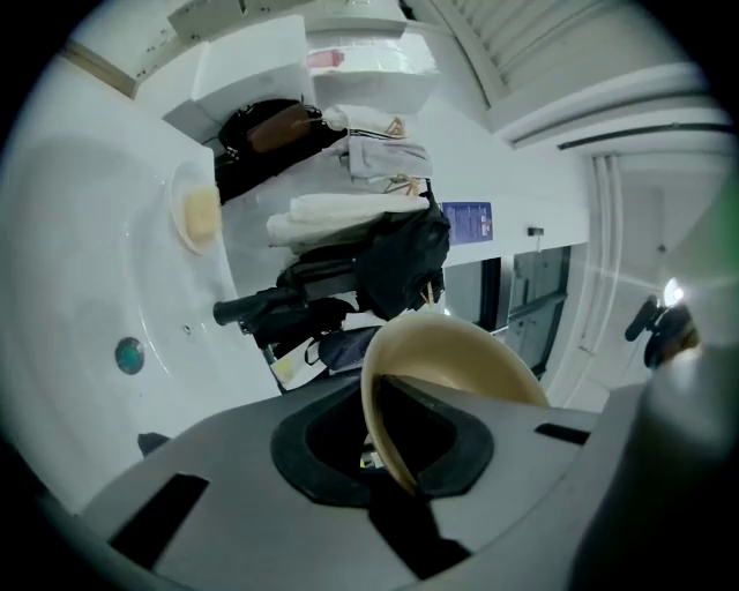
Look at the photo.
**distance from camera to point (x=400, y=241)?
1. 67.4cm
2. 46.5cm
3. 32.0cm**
1

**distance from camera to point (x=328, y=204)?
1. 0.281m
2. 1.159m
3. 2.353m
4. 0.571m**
4

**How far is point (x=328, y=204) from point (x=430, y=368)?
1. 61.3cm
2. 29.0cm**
1

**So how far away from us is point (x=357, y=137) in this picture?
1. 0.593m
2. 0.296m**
1

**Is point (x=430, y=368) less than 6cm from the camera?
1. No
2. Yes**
1

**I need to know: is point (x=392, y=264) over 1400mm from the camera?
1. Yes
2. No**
2

